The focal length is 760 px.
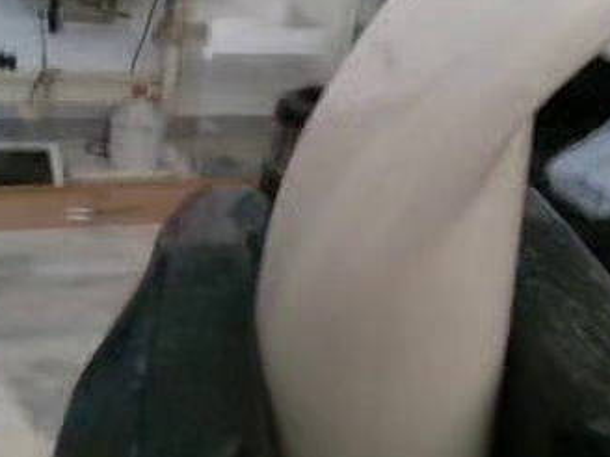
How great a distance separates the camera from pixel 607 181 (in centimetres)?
117.0

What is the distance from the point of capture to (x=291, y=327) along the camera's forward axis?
6.3cm

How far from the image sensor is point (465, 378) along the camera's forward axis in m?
0.062

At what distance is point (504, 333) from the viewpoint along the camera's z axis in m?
0.064

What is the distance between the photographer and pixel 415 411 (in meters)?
0.064

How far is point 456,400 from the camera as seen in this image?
0.063 metres

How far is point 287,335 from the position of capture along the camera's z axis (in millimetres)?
63
